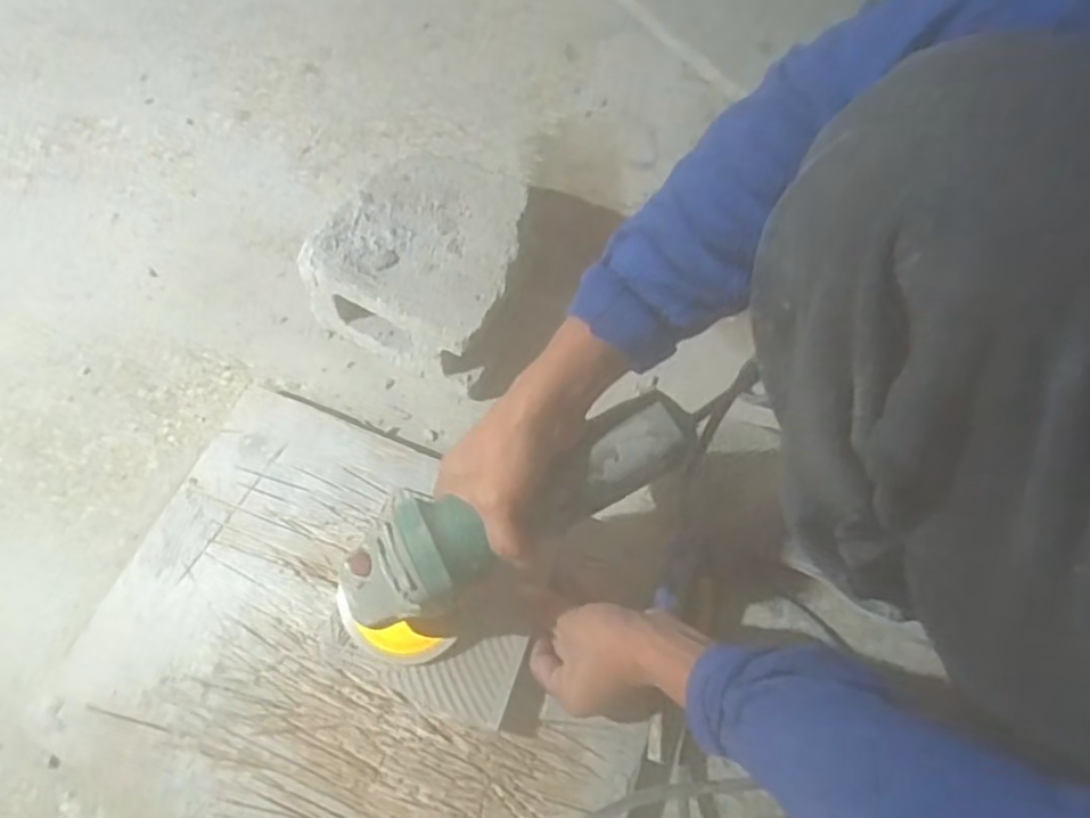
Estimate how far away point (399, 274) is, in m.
0.674
